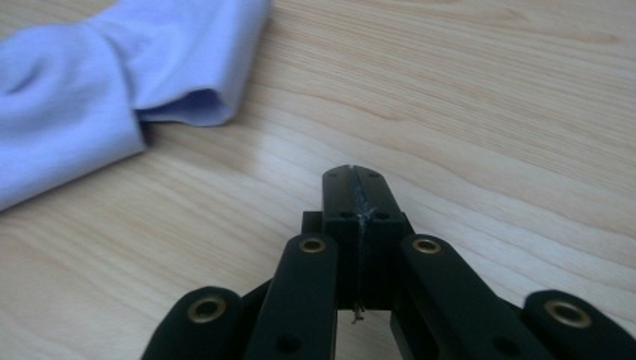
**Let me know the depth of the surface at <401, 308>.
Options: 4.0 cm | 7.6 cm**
7.6 cm

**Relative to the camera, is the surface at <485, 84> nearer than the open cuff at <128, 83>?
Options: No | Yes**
No

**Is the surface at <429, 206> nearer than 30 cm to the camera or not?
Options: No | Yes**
Yes

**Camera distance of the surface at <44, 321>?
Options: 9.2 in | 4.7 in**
4.7 in

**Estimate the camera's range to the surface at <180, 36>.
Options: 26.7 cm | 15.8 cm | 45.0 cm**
15.8 cm

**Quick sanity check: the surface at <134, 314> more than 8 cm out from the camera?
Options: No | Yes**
Yes

